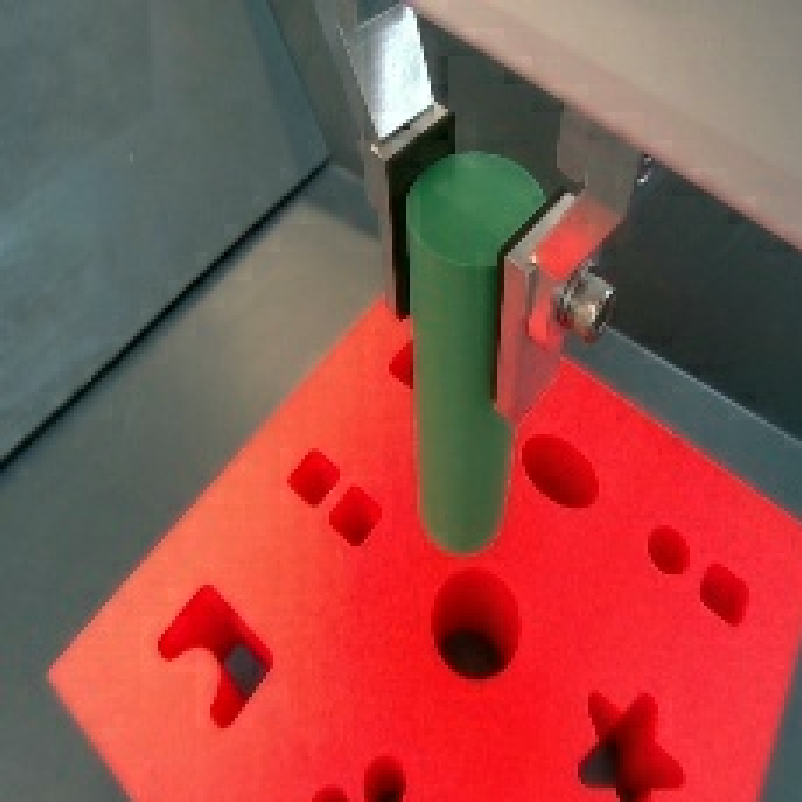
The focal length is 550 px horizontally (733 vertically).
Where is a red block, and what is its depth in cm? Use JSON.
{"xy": [295, 688], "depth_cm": 20.3}
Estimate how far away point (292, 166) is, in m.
0.404
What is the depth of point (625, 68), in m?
0.071
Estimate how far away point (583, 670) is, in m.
0.209
